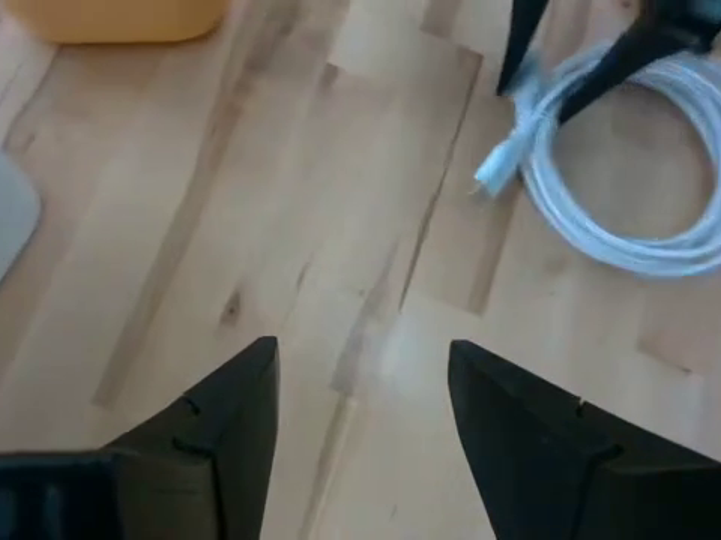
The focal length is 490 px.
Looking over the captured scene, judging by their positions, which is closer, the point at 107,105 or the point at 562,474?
the point at 562,474

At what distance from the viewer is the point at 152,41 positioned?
0.263m

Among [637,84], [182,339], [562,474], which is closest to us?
[562,474]

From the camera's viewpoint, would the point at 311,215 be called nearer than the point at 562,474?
No

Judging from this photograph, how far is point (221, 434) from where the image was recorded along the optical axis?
0.063m

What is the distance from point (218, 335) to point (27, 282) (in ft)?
0.331

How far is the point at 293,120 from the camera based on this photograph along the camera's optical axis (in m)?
0.275

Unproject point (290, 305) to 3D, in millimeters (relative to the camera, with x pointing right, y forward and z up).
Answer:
(-37, 253, -19)

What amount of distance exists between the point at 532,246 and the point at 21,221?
0.268 m

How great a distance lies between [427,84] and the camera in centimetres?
29.2

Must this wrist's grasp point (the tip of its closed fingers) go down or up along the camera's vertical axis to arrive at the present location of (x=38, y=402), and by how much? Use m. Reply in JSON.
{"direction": "down", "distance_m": 0.045}

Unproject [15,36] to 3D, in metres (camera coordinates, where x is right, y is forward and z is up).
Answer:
(-0.194, 0.259, 0.132)

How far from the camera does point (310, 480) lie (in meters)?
0.238

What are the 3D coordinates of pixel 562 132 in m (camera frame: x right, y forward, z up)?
(0.119, 0.298, 0.082)

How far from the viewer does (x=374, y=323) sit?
259 millimetres

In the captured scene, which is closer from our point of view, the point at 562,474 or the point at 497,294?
the point at 562,474

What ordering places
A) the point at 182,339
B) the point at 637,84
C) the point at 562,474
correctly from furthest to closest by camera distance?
the point at 637,84, the point at 182,339, the point at 562,474

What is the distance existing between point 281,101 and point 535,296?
0.591 feet

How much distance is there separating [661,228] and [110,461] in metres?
0.327

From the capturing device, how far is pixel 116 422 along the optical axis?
0.229 metres

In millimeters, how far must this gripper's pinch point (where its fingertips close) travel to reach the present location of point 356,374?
146

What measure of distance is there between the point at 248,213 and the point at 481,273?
5.19 inches

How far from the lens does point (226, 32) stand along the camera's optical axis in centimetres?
27.9

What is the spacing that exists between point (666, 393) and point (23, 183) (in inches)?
13.89

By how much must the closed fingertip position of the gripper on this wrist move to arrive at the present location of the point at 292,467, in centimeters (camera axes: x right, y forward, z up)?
(-3.6, 12.8, -7.8)

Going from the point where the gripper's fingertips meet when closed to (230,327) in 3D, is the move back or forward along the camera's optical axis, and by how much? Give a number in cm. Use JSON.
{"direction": "forward", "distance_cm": 13.7}

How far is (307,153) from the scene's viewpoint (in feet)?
0.893
